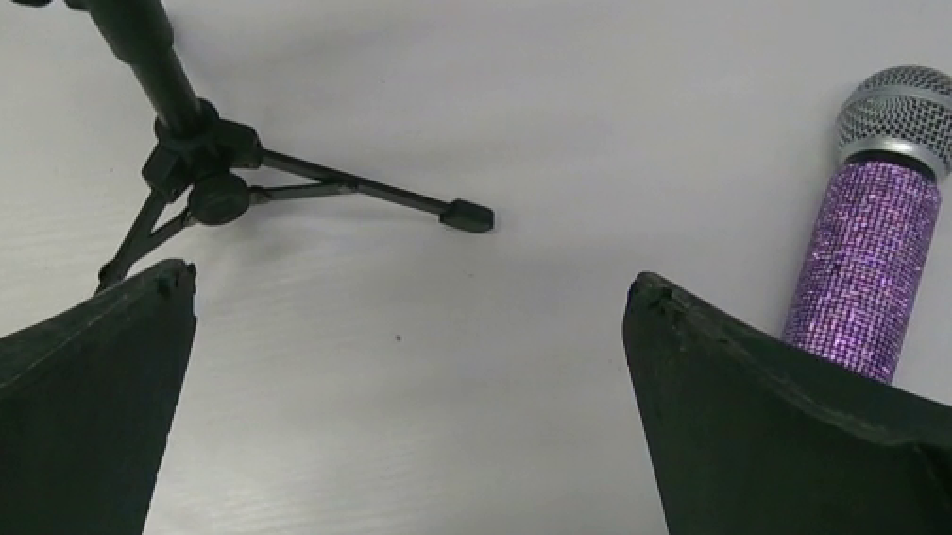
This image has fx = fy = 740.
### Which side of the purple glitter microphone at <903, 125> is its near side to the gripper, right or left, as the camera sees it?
left

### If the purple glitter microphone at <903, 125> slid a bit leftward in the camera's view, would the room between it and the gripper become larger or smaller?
smaller

